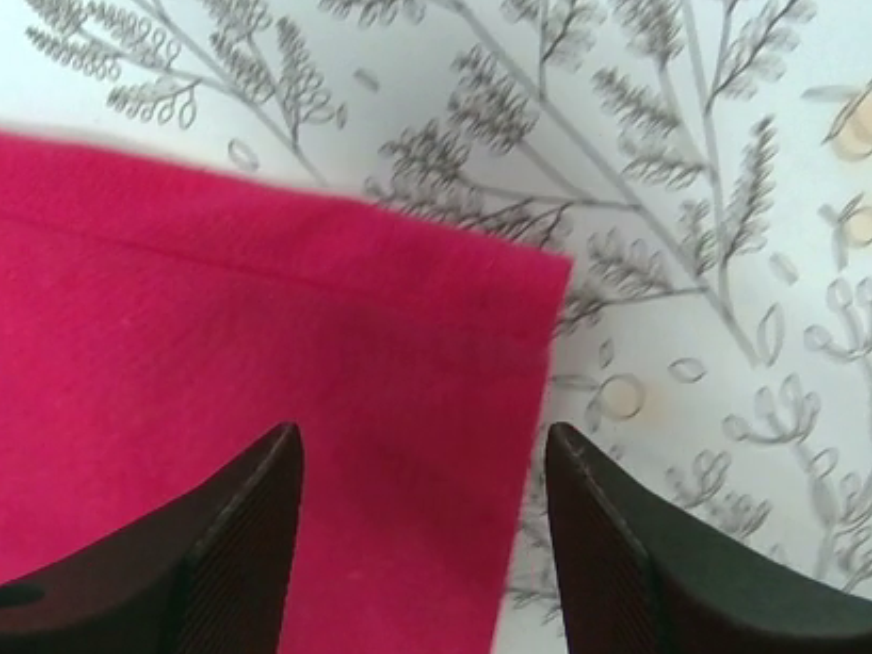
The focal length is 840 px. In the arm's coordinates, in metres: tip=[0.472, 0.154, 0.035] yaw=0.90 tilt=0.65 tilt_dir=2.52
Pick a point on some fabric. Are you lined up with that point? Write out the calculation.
Fabric: pixel (13, 339)
Where the gripper would land if lowered straight down: (425, 408)
Error right in the image ≈ -0.082 m
Error up in the image ≈ 0.014 m
Image right, in the arm's axes = (cos(yaw), sin(yaw)) = (cos(0.90), sin(0.90)) = (0.622, 0.783)
Image up, in the arm's axes = (-sin(yaw), cos(yaw)) = (-0.783, 0.622)
Move = error right × image right + error up × image up = -0.082 × (0.622, 0.783) + 0.014 × (-0.783, 0.622) = (-0.062, -0.055) m
New position = tip + move = (0.472, 0.154) + (-0.062, -0.055) = (0.410, 0.099) m
Length of the move = √((-0.062)² + (-0.055)²) = 0.083 m
Lined up (within 0.02 m)? 0.083 ≥ 0.02, so no
